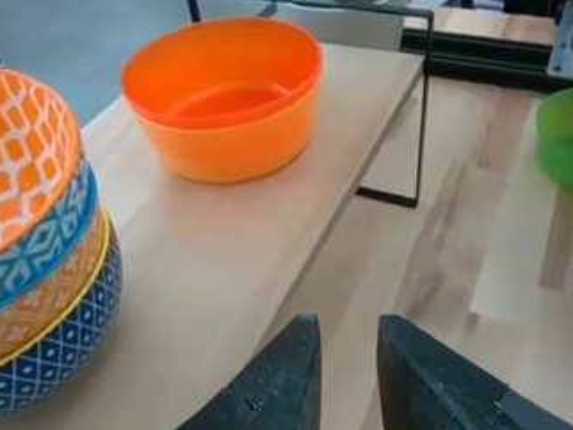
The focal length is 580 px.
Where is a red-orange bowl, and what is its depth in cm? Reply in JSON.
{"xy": [225, 91], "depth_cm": 38.9}
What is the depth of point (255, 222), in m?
0.31
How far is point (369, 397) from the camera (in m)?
0.40
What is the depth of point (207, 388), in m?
0.24
